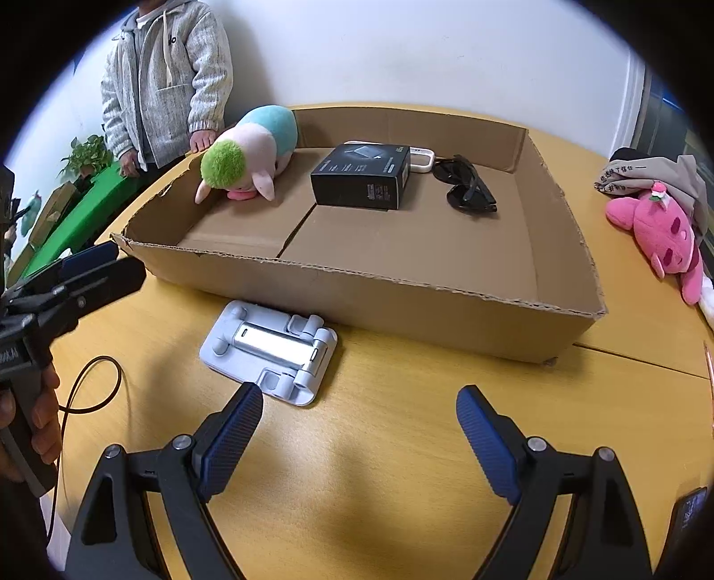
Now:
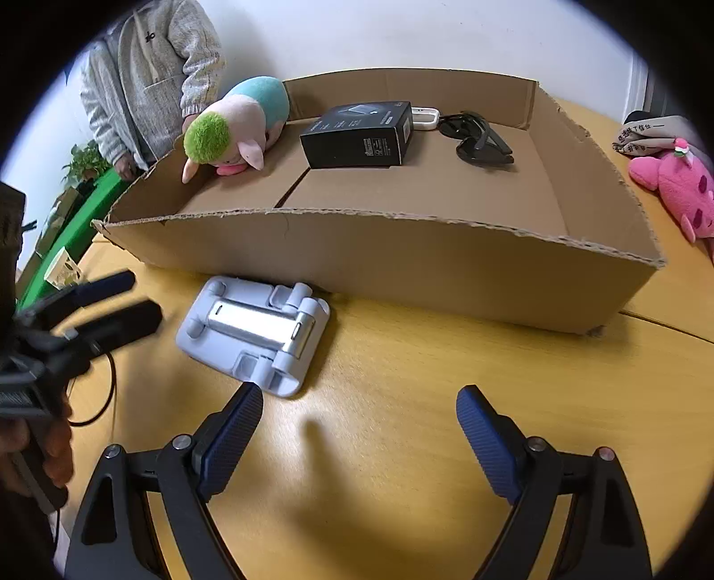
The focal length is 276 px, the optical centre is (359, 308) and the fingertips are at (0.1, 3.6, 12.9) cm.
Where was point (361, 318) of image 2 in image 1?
[361, 345]
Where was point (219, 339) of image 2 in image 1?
[243, 357]
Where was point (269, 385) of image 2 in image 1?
[289, 396]
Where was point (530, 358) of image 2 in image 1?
[496, 382]
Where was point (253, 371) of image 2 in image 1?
[276, 385]
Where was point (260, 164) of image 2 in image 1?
[271, 196]
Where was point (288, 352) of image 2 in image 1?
[307, 371]
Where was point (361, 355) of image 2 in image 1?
[361, 374]
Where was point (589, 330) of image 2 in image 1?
[544, 361]
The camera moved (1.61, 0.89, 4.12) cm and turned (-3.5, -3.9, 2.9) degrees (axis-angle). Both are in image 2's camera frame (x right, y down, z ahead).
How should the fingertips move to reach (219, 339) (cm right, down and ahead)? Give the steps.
Same point in image 1: (243, 357)
Lens distortion: too large to triangulate
Depth ≈ 15.4 cm
Right of the camera ≈ -8.6 cm
Down from the camera ≈ 1.9 cm
From the fingertips = (right, down, depth) − fingertips = (-8.6, 1.9, 15.4) − (0.1, 3.6, 12.9) = (-8.7, -1.7, 2.5) cm
Between the fingers? no
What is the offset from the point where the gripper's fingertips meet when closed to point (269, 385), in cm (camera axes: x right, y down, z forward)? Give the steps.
Same point in image 1: (289, 396)
Lens distortion: small
With the camera's turn undone = (289, 396) rotated by (3.5, 3.9, -2.9) degrees = (314, 379)
Parallax in x = 314 − 269 = 45 px
Pixels from centre = 314 − 359 = -45 px
Depth = (focal length × move right − pixels from centre × move ahead) ÷ parallax = (276 × 1.61 − (-45) × 4.12) ÷ 45 = (444.36 − (-185.4)) ÷ 45 = 629.76 ÷ 45 = 14.0 cm
Right of the camera ≈ -4.8 cm
Down from the camera ≈ 4.1 cm
From the fingertips = (right, down, depth) − fingertips = (-4.8, 4.1, 14.0) − (0.1, 3.6, 12.9) = (-4.9, 0.5, 1.1) cm
Between the fingers? maybe
